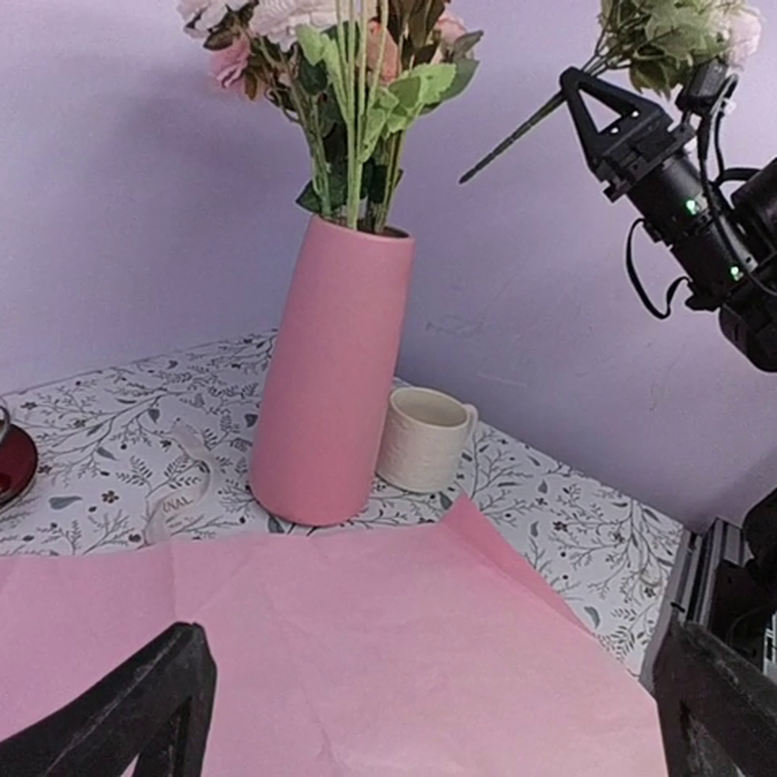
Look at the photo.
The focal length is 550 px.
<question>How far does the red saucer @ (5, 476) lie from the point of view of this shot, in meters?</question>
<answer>0.398</answer>
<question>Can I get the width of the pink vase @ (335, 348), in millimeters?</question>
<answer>104</answer>
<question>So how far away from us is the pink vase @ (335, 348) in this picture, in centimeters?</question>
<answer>42.7</answer>
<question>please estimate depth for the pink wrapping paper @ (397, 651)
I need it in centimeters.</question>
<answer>39.0</answer>
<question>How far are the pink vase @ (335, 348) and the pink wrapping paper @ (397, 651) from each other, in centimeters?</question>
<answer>24.1</answer>
